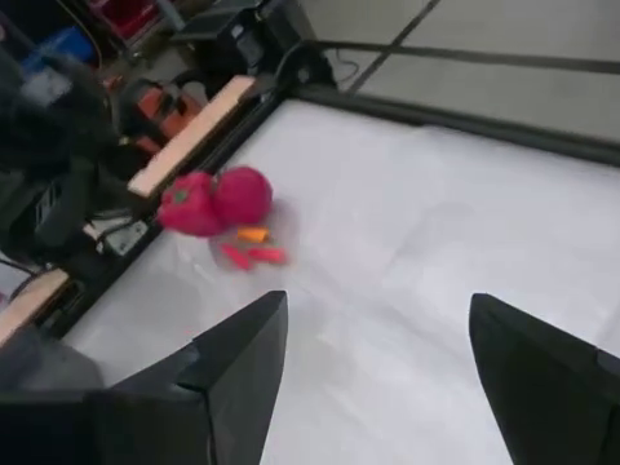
Width-wise, the red fruit at column 242, row 195 comes in at 2.5 inches.
In the real scene, the red pepper at column 187, row 215 and the red fruit at column 242, row 195 are separated by 2.6 inches, point to point.
